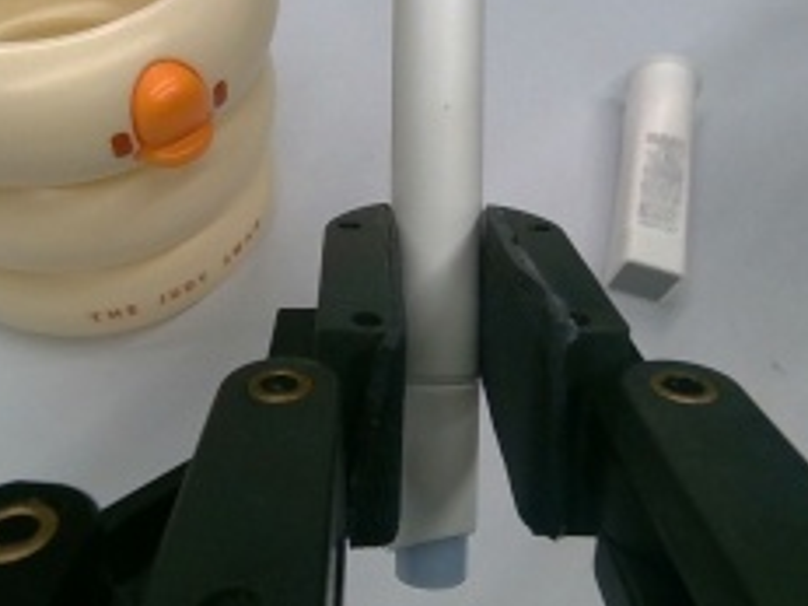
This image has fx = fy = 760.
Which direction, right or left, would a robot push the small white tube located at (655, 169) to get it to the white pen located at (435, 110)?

left

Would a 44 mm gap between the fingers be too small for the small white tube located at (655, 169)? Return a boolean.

false

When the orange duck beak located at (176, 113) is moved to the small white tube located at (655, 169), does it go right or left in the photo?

right

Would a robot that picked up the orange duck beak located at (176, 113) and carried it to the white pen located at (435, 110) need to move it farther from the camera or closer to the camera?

closer

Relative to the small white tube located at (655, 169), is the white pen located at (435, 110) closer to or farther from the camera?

closer

